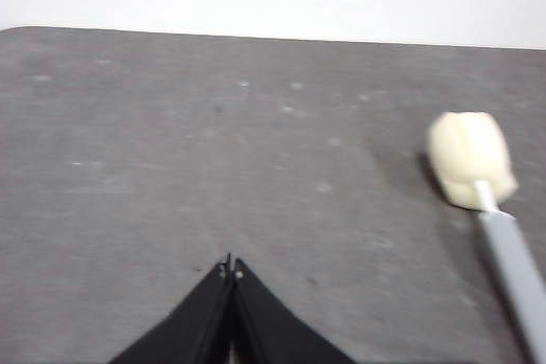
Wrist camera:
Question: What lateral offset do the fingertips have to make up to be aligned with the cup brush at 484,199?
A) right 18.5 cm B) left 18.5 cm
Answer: A) right 18.5 cm

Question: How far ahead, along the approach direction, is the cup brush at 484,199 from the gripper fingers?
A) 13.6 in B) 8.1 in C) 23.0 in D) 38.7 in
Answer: B) 8.1 in

